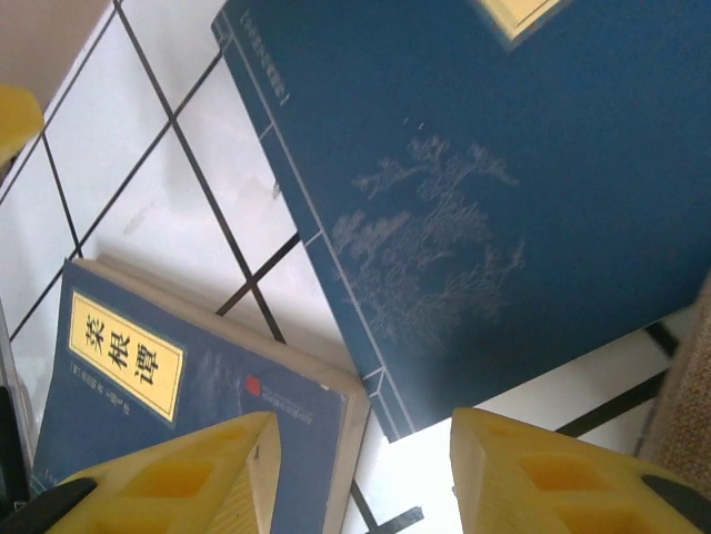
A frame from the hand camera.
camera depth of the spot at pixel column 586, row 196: 0.11 m
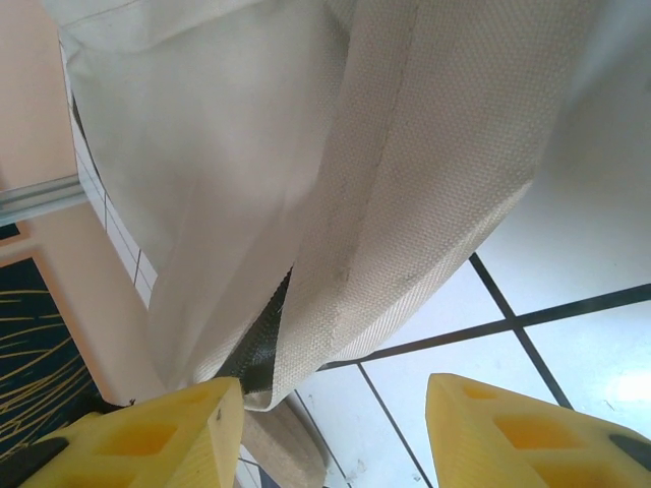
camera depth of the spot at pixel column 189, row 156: 0.22 m
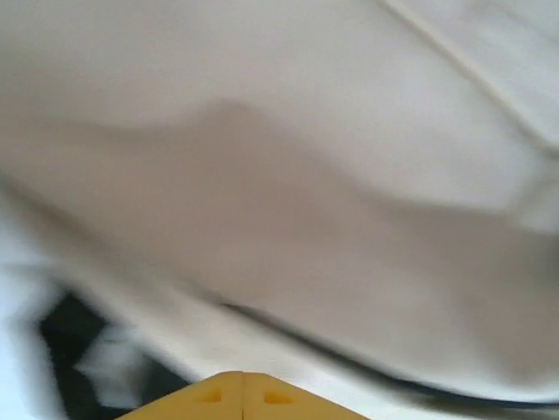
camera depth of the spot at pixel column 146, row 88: 0.18 m
